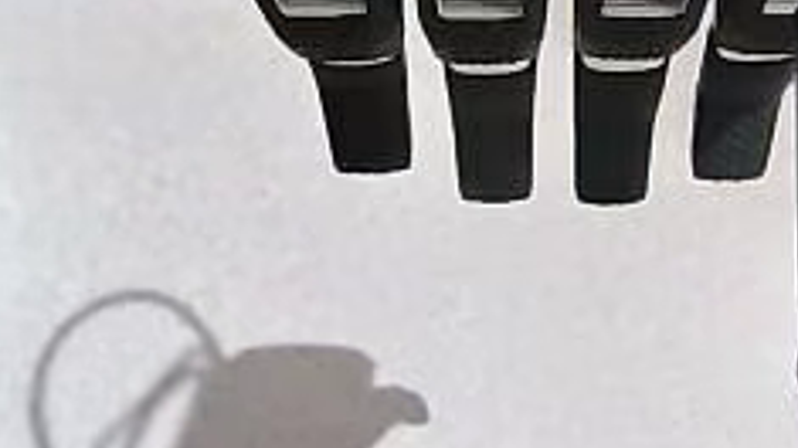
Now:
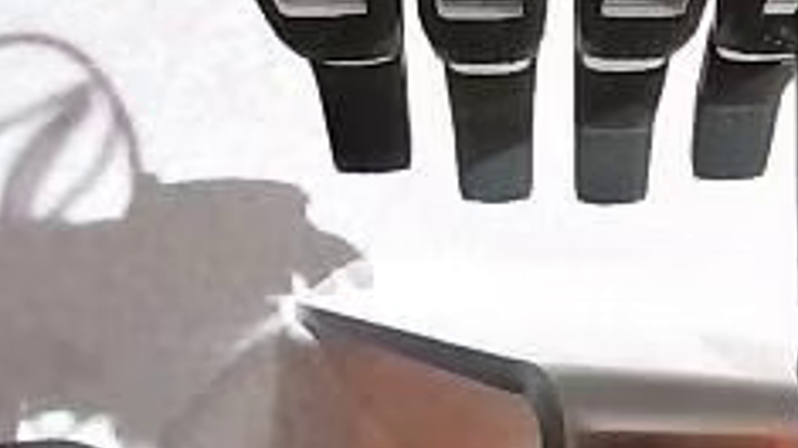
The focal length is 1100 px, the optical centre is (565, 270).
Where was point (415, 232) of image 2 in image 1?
out of view
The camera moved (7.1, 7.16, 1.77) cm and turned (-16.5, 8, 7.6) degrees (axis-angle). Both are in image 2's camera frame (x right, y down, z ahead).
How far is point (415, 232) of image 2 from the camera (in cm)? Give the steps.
In image 1: out of view, so can't triangulate
Depth by eye ≈ 65.7 cm
